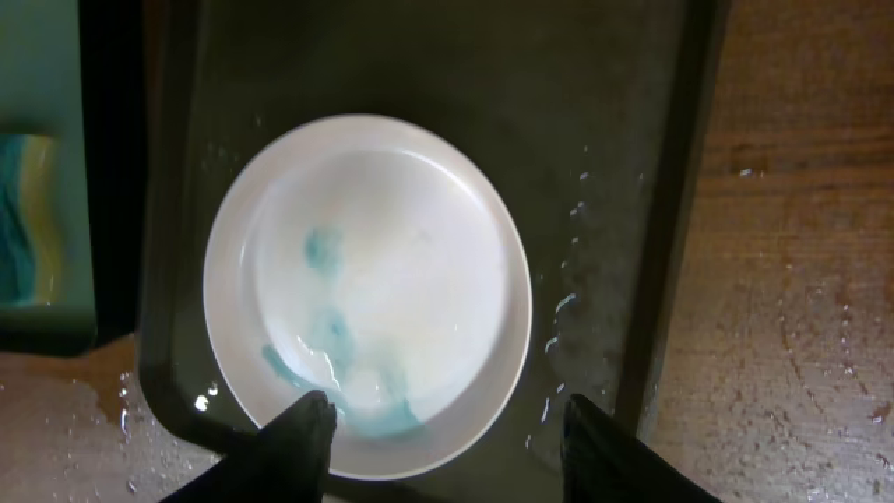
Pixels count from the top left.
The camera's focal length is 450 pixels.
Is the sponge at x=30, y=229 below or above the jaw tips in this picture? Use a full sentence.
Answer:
The sponge at x=30, y=229 appears above the jaw tips in the picture.
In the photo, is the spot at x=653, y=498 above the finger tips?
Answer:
No.
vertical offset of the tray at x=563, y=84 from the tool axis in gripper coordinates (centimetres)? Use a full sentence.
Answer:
The up/down offset of the tray at x=563, y=84 from the tool axis, in gripper coordinates, is 5.3 cm up.
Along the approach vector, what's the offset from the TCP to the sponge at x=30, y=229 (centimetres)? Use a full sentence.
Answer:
The remaining forward travel before the fingers are even with the sponge at x=30, y=229 is 20.6 cm.
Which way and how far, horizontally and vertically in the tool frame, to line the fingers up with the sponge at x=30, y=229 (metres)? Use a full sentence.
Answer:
To center the sponge at x=30, y=229 on the tool axis, the gripper moves 0.279 m to the left and 0.042 m down.
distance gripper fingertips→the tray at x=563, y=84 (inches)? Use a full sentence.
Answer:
Measured at the fingertips, my distance to the tray at x=563, y=84 is 7.1 in.
